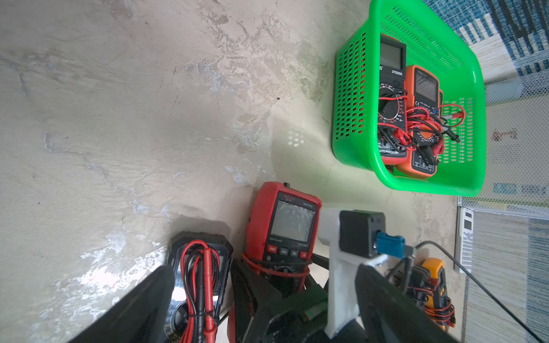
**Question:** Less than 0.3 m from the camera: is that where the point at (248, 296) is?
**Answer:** yes

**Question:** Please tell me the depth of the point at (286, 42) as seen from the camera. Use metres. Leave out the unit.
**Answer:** 0.290

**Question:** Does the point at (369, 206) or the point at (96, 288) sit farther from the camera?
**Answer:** point at (369, 206)

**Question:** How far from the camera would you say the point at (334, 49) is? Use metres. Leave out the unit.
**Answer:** 0.338

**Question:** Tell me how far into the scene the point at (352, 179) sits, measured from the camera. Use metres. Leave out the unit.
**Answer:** 0.350

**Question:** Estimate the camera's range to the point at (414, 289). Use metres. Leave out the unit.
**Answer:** 0.361

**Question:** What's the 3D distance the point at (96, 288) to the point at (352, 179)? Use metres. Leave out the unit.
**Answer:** 0.368

